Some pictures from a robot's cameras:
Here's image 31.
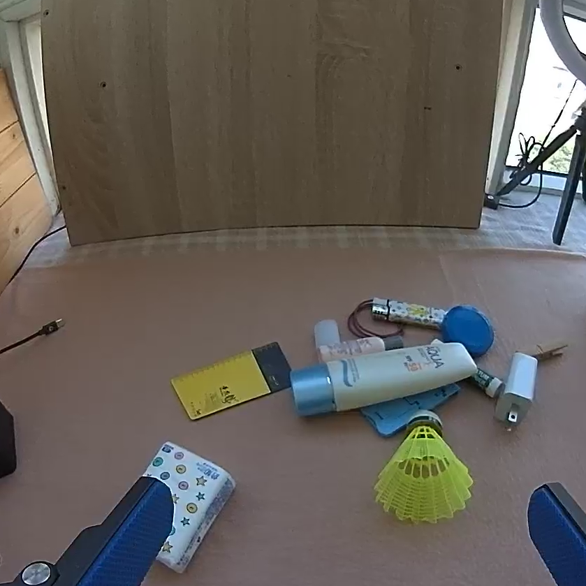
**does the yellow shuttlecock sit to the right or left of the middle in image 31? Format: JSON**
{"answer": "right"}

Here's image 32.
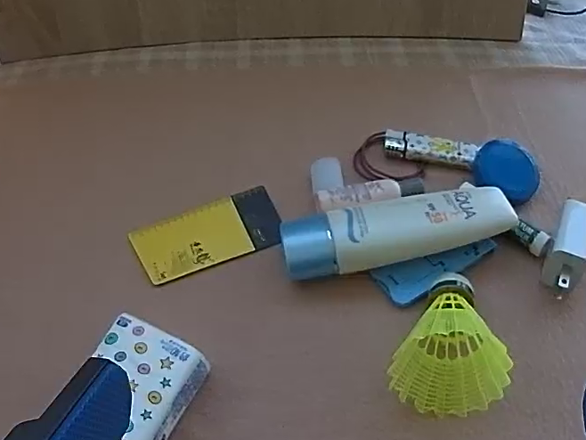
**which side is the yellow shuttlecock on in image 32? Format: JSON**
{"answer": "right"}

